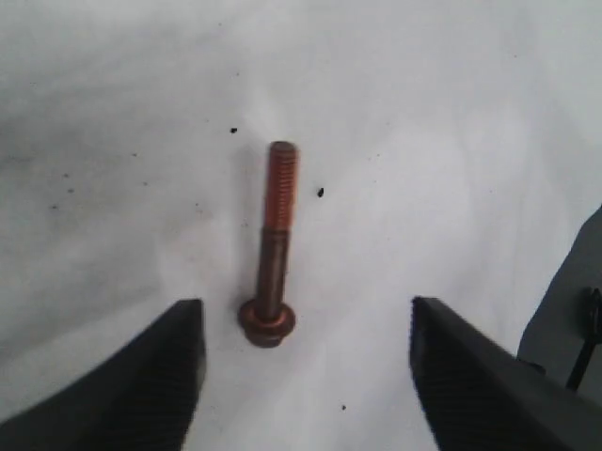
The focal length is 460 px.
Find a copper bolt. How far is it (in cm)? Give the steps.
Position in the image: (266, 318)
Edges: (266, 347), (270, 145)
Size in pixels = sqrt((270 - 266)^2 + (347 - 145)^2) = 202 px
Actual size ≈ 8.1 cm
Depth = focal length * actual size / size in pixels = 460 * 8.1 / 202 = 18.4 cm
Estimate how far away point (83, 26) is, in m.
0.127
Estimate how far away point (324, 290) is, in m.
0.213
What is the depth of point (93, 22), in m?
0.129
